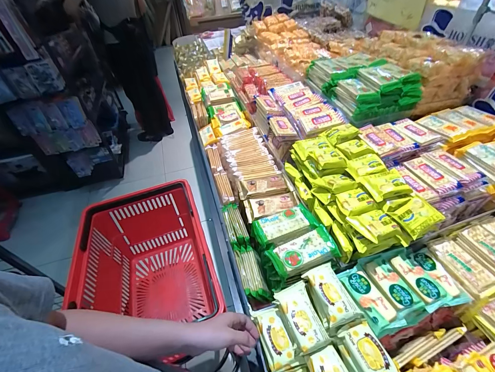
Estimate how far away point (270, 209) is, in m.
0.578
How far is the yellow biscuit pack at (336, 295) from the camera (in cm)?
41.8
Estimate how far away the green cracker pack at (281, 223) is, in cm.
51.4
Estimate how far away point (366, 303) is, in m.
0.422
